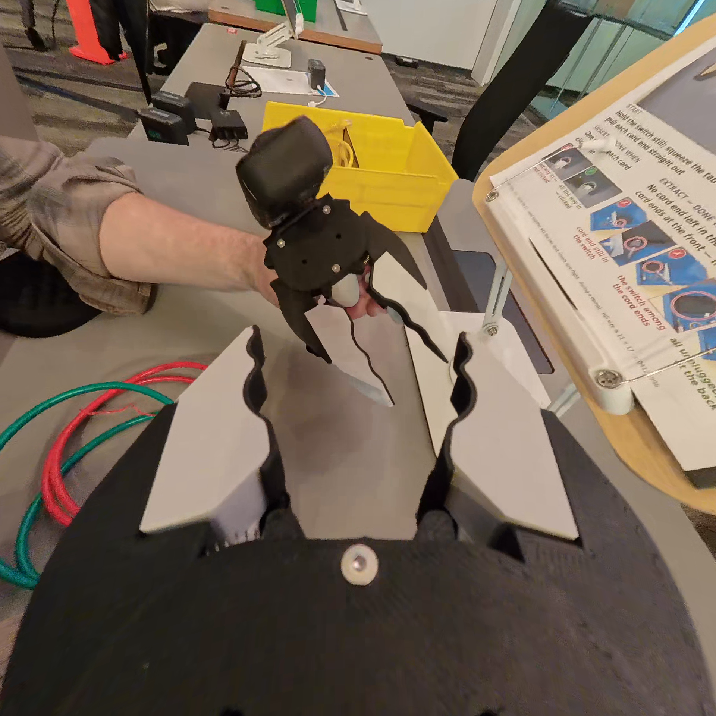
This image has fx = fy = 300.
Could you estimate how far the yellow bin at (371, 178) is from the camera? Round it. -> It's about 17 in away.
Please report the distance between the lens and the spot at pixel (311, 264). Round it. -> Roughly 8 in.
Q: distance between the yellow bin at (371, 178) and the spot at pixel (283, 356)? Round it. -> Best guess: 11 in.
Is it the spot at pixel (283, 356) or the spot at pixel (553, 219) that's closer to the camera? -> The spot at pixel (553, 219) sits closer.
